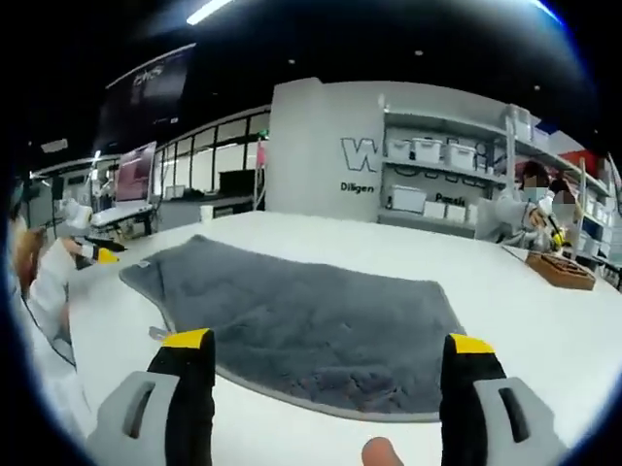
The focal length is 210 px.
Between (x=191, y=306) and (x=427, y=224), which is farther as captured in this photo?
(x=427, y=224)

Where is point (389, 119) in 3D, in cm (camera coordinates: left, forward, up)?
(-80.4, 202.7, 144.1)

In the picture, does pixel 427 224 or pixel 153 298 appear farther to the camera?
pixel 427 224

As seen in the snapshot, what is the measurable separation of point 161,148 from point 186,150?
1.290 metres

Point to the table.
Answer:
(543,320)

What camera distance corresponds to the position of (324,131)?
8.685 feet

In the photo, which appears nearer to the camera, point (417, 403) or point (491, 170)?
point (417, 403)

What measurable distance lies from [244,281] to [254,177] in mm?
3793

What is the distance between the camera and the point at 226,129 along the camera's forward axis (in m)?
3.846

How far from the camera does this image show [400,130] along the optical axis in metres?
2.272

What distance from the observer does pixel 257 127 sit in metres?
3.585

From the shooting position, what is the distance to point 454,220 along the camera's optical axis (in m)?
1.932

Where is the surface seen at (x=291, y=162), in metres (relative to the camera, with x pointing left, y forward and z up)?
(0.438, 2.827, 1.156)

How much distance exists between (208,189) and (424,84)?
16.318 feet

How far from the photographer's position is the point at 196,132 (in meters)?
4.116

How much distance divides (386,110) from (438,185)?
3.939 feet

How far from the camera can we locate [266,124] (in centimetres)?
350.1

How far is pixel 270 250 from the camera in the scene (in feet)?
1.893
